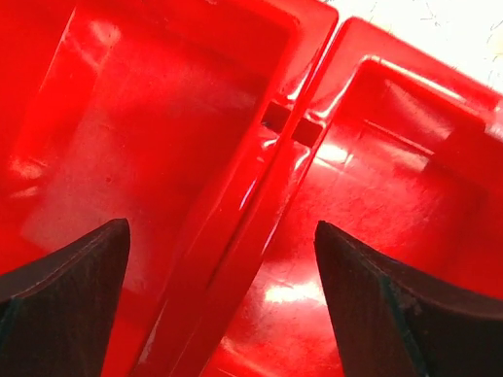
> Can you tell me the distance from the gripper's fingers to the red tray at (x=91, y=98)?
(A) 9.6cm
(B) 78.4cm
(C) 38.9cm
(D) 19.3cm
(A)
